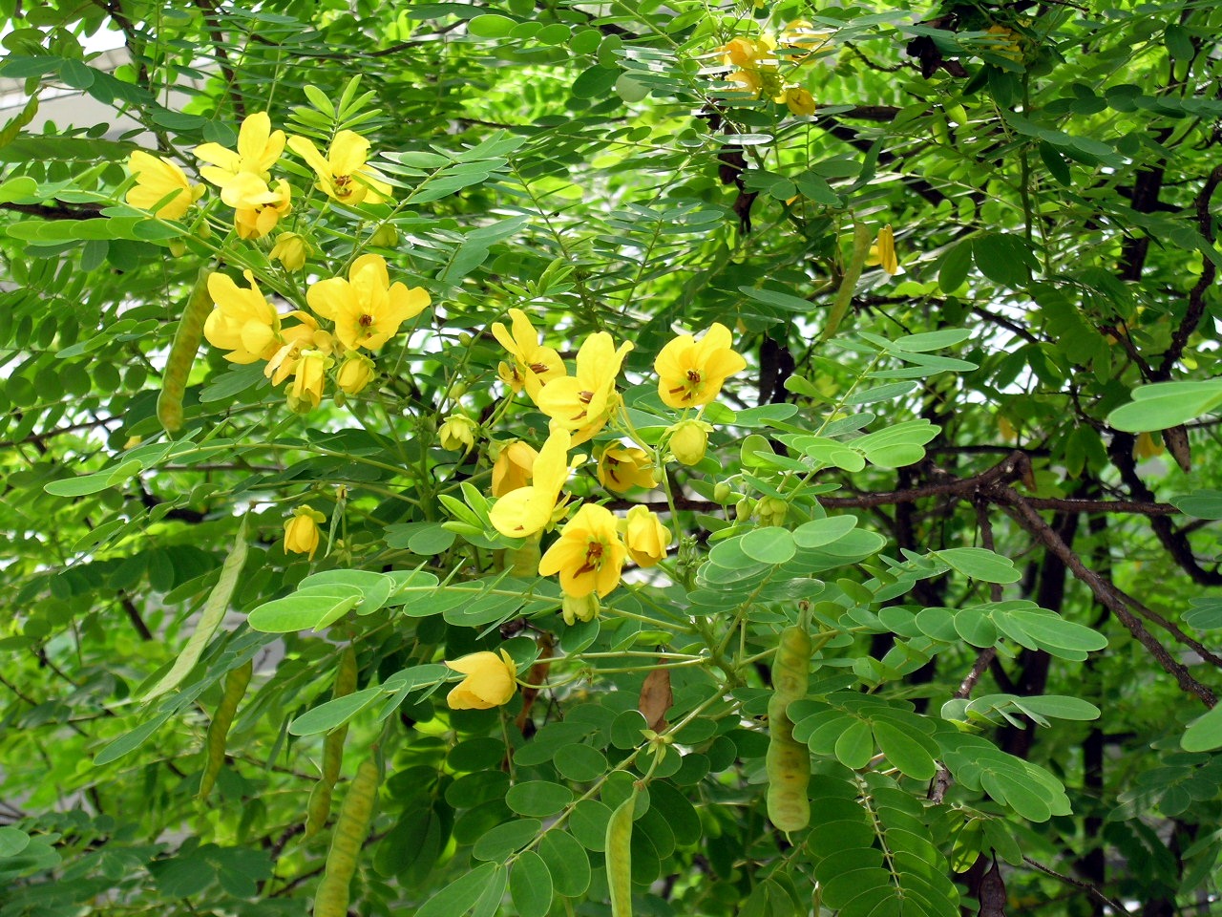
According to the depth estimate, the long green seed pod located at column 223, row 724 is 81 centimetres from the camera.
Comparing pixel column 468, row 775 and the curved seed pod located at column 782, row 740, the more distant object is pixel column 468, row 775.
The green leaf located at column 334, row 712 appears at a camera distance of 64 centimetres.
